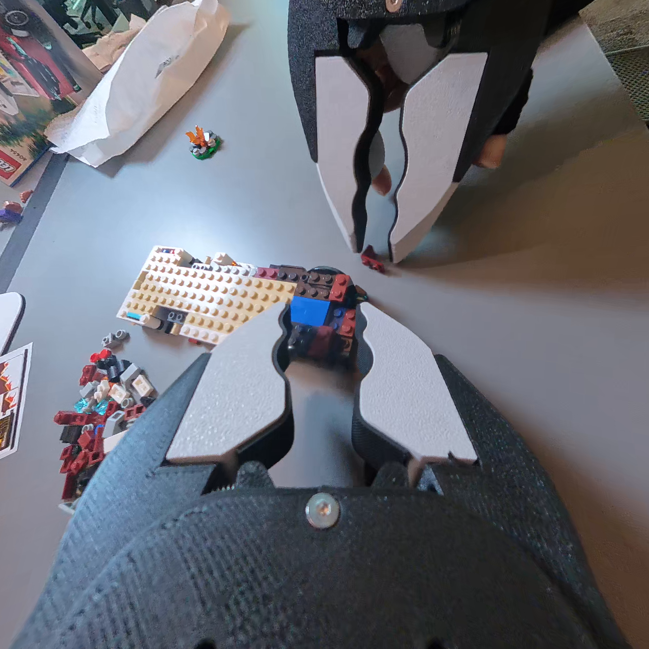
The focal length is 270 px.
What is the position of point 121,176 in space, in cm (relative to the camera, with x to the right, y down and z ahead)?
(-23.5, -17.2, 31.5)

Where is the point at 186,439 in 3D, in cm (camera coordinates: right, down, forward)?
(-3.3, 2.8, 6.6)

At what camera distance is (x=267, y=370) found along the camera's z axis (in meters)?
0.086

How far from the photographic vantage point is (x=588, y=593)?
0.144ft

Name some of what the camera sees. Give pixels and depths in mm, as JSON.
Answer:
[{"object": "grey desk", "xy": [491, 351], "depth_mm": 139}, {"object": "printed box", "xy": [28, 88], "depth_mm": 372}, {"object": "smooth blue tile", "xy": [309, 311], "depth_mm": 155}, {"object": "sticker sheet", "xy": [10, 397], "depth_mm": 235}, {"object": "tiny campfire model", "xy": [205, 142], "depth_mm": 271}, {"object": "flat brick build", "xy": [210, 295], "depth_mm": 182}]

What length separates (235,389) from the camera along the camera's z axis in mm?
79

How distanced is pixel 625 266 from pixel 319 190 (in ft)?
0.616

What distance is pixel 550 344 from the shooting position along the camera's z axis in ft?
0.433

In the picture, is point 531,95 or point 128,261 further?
point 128,261

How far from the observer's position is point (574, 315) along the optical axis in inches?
5.24

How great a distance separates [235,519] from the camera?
0.048 meters

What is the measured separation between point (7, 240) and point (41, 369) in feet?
0.779

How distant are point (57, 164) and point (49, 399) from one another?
360mm

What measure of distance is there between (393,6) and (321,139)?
52 millimetres

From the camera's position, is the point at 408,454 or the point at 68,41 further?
the point at 68,41

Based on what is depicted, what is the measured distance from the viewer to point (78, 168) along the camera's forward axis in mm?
357

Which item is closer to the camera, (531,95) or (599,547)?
(599,547)

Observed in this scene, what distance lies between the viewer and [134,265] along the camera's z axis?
0.251 metres
